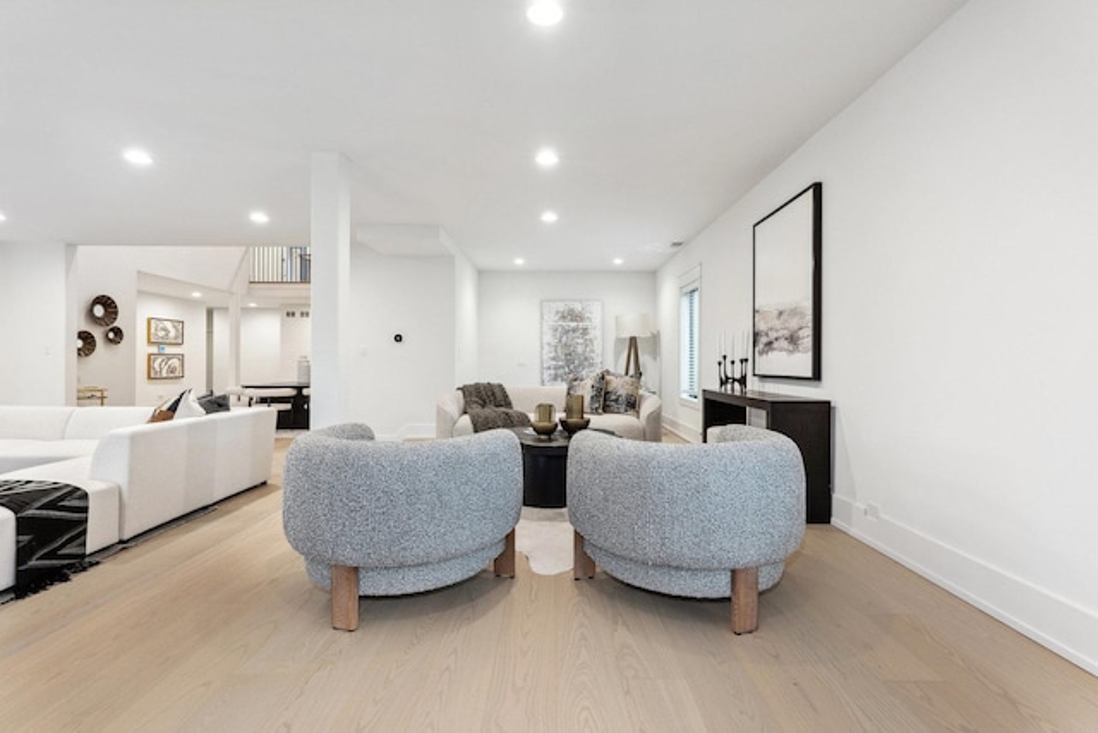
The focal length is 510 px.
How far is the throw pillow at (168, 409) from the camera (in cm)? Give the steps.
Edges: (148, 421), (182, 400)
True size ~ 29.3 cm
Apparent size = sqrt((182 - 148)**2 + (421 - 400)**2) = 40 px
Depth = focal length * true size / apparent size = 510 * 29.3 / 40 = 373.6 cm
